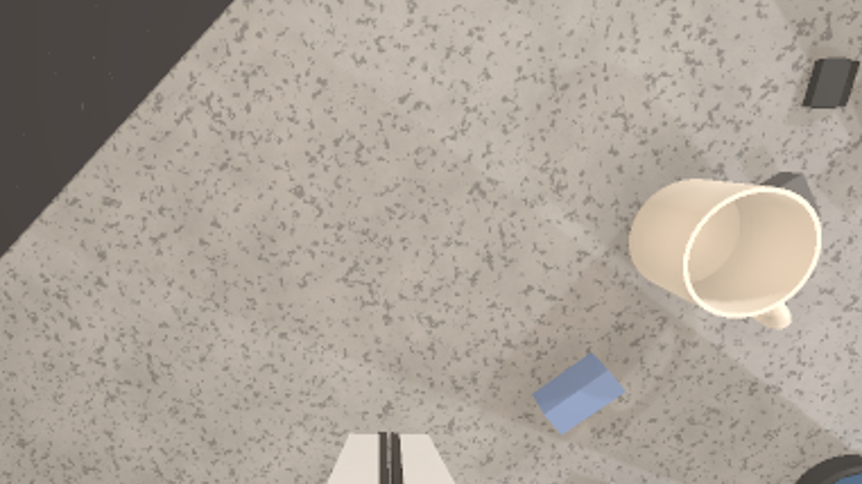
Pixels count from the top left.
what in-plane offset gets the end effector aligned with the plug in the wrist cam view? Right 0.313 meters, up 0.099 meters.
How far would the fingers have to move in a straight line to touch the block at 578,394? 0.343 meters.
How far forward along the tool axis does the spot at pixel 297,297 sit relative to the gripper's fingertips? 0.315 meters.
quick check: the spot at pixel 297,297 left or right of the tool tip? Left.
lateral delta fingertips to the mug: Right 0.273 meters.
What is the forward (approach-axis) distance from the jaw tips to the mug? 0.305 meters.
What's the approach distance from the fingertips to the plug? 0.299 meters.
